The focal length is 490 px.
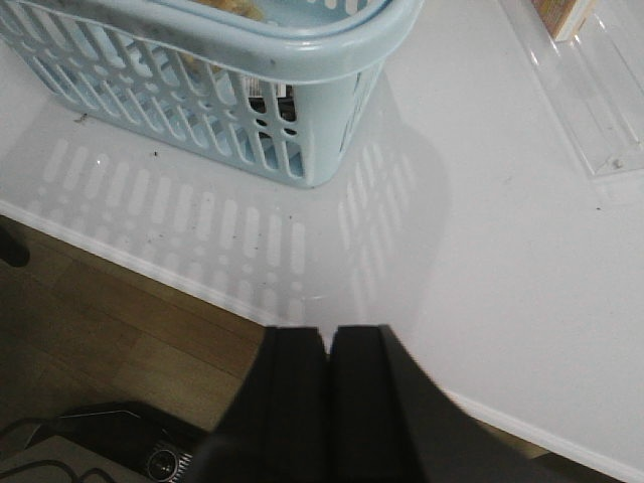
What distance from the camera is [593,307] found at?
14.10 inches

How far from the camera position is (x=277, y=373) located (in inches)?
3.60

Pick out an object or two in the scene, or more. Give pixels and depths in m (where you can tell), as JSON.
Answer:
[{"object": "tissue", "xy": [252, 87]}, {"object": "basket", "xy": [302, 61], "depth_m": 0.216}]

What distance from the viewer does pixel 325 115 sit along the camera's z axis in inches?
11.29

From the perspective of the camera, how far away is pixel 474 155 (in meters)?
0.412

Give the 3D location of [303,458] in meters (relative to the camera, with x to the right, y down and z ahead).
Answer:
(-0.002, 0.032, 0.070)

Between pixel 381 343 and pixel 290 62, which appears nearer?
pixel 381 343

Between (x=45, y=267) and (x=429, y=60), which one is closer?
(x=429, y=60)

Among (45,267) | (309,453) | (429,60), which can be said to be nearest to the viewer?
(309,453)

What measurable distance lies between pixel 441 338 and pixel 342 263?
0.088 metres

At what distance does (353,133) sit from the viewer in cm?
42.1

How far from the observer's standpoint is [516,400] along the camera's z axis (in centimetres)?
33.1

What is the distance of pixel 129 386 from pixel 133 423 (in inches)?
3.06

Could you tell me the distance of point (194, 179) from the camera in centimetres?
40.1

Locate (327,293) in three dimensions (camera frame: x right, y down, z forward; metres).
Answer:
(0.006, 0.046, 0.362)

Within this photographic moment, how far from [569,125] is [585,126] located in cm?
1.3

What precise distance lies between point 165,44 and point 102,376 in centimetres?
105.8

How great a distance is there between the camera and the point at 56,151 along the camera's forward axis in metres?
0.411
